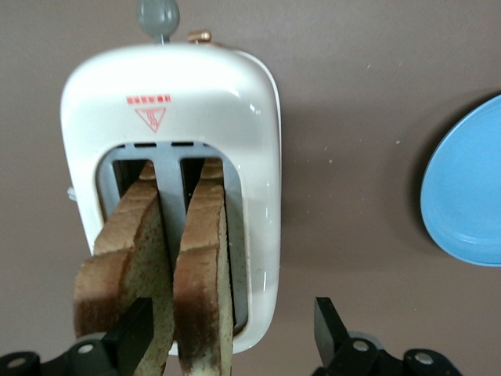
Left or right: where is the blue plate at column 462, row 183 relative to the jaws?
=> right
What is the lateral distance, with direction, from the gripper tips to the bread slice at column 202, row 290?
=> 0.011m left
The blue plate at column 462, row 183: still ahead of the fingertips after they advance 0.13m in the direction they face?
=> yes
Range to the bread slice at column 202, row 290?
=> around 0.130m
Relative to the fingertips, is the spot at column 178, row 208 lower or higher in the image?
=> higher
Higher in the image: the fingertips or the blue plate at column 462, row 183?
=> the blue plate at column 462, row 183
